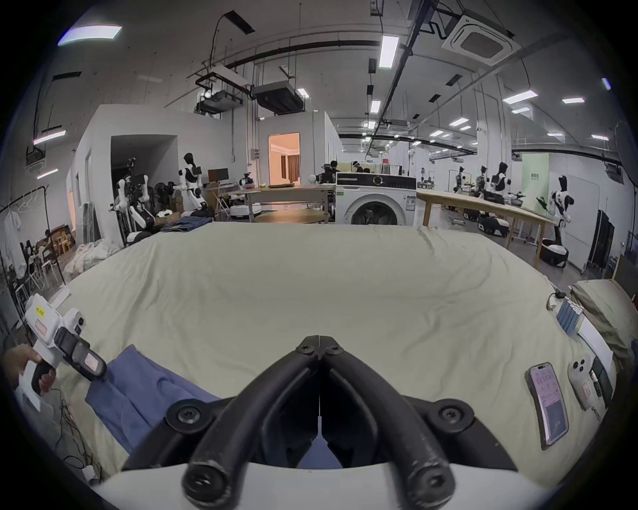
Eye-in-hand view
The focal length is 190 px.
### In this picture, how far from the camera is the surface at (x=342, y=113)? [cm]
Approx. 663 cm.

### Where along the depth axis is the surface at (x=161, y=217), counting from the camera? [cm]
Approx. 232 cm.

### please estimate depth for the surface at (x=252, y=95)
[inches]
Approx. 159 in.

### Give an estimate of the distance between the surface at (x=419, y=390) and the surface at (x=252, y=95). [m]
Approx. 6.57 m.

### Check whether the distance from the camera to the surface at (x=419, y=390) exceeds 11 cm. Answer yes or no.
Yes.

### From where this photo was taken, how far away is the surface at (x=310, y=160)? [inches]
Approx. 224 in.

